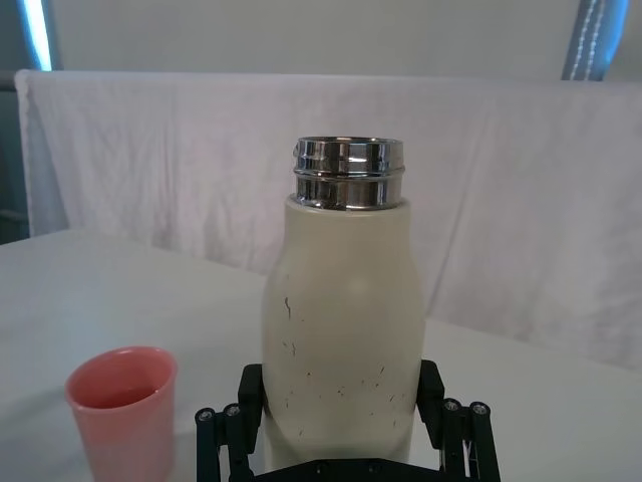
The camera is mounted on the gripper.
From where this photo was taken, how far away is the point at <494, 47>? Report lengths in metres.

0.696

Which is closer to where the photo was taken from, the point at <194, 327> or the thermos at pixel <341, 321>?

thermos at pixel <341, 321>

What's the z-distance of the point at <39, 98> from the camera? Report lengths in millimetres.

861

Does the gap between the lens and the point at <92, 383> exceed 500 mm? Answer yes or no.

No

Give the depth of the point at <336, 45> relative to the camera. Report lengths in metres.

0.837

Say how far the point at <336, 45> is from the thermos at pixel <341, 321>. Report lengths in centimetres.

83.6

